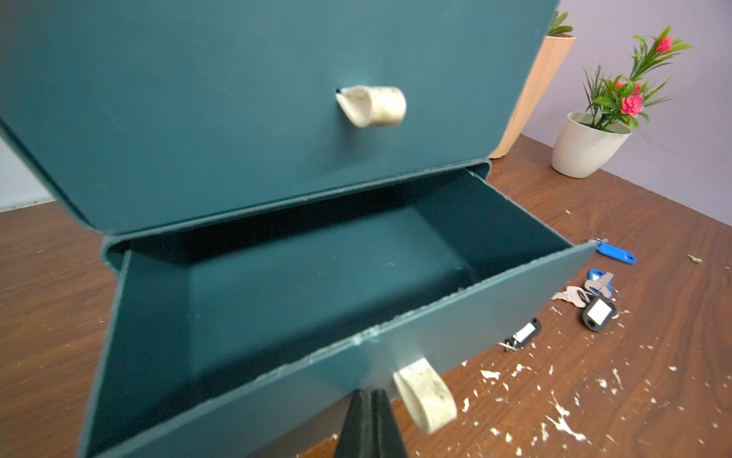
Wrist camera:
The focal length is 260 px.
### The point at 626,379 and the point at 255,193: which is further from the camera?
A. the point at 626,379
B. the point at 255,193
A

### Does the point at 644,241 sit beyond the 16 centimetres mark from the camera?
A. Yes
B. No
A

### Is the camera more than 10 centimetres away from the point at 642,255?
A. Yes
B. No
A

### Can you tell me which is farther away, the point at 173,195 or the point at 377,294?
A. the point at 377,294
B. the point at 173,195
A

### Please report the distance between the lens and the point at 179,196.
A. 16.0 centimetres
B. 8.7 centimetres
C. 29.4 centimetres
B

